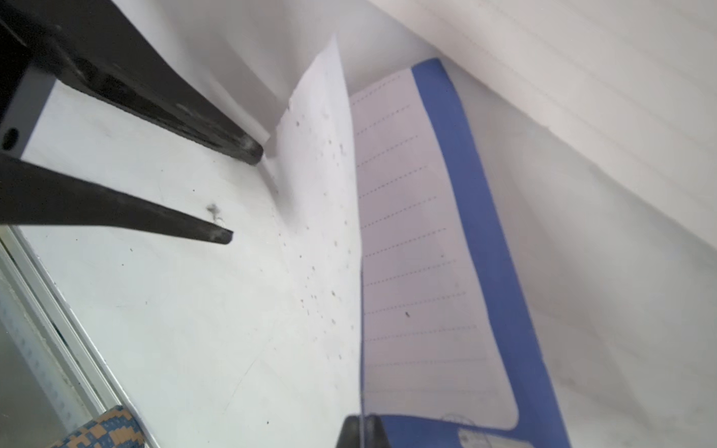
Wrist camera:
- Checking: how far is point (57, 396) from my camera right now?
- about 31.1 centimeters
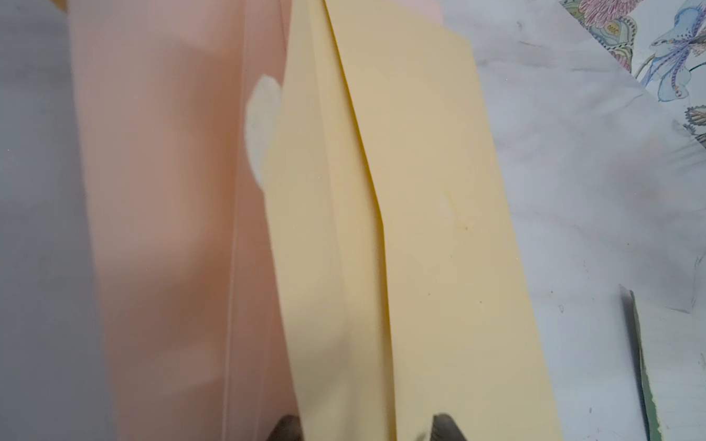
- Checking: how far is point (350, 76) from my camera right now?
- about 14.0 centimeters
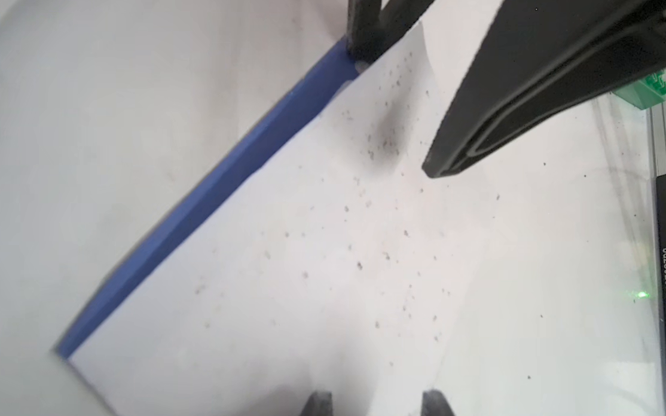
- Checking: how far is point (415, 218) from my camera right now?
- about 13.7 centimeters
